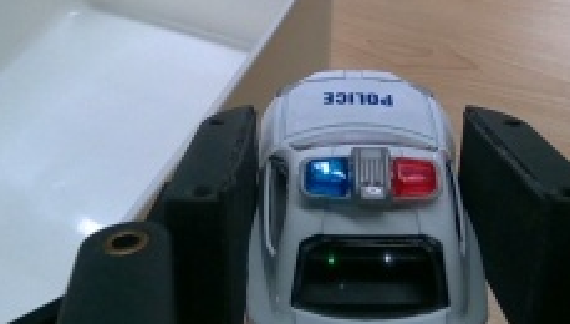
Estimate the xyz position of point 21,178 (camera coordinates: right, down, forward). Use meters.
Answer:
(-0.126, 0.007, 0.266)

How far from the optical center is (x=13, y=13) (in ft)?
1.006

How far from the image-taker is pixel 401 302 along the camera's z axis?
2.87 inches

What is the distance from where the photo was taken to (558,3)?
305mm

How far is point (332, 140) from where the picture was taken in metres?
0.086

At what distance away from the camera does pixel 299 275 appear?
0.076 metres

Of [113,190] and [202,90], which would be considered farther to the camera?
[202,90]

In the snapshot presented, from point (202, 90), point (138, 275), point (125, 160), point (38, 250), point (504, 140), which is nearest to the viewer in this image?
point (138, 275)

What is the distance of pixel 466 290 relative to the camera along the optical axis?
7.4 centimetres

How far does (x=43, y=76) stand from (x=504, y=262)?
11.37 inches

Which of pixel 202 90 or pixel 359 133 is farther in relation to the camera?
pixel 202 90

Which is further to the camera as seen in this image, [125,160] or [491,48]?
[491,48]

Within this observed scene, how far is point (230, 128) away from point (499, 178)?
44 millimetres

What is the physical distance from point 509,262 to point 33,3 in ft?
1.034

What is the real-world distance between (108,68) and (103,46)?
2.1 centimetres

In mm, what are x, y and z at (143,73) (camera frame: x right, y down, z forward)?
(-78, -49, 301)

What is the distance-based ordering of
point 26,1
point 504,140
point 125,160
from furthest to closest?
point 26,1 > point 125,160 > point 504,140

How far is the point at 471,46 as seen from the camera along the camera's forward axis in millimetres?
292

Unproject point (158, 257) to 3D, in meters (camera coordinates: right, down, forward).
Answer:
(-0.015, 0.011, 0.066)

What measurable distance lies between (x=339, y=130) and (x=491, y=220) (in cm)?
2.8

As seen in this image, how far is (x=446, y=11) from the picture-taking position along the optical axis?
0.311 meters

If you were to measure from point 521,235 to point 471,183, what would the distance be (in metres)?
0.019

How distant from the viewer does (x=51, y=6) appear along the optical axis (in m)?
0.325
